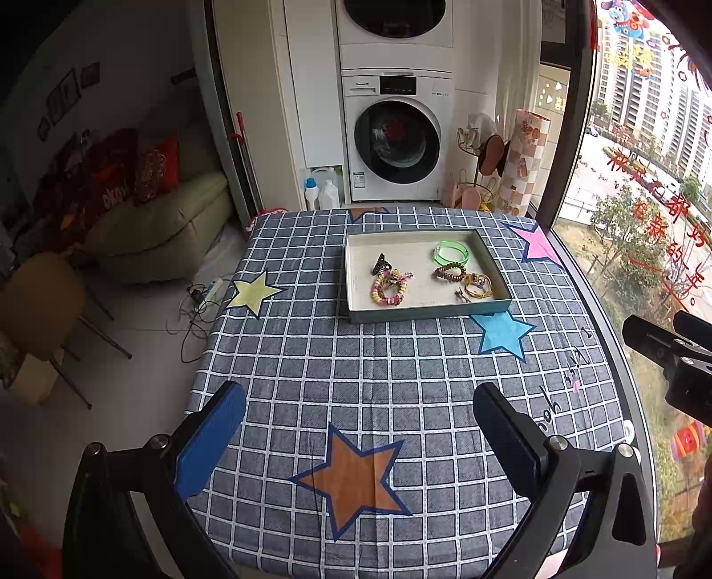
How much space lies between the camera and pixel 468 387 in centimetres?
37.3

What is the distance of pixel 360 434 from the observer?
0.343 meters

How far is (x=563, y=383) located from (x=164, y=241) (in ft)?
4.842

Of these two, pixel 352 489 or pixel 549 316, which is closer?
pixel 352 489

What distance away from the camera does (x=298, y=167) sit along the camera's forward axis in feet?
4.350

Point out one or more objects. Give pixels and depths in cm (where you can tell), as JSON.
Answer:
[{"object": "brown coiled hair tie", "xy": [449, 271]}, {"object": "shallow grey tray", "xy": [427, 313], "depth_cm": 44.5}, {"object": "table", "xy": [401, 378], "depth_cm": 39.1}, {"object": "washing machine", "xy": [396, 137], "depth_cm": 126.2}, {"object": "chair", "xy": [40, 307]}, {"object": "small metal clip", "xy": [462, 295], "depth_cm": 47.6}]

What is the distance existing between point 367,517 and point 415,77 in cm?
166.8

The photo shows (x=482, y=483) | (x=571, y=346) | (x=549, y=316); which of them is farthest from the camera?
(x=549, y=316)

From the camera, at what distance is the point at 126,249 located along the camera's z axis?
1030 millimetres

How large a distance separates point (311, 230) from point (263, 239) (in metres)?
0.120

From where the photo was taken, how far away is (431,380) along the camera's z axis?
0.385 metres

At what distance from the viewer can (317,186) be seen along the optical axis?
151.5 cm

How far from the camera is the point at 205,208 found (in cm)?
113.4

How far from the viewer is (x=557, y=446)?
0.061m

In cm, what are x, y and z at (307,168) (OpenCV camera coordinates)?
(-31.8, -83.5, 152.4)

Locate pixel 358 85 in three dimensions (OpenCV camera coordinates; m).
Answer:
(-0.005, -1.145, 1.101)

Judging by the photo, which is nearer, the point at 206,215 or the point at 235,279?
the point at 235,279

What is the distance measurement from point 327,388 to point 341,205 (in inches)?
61.10
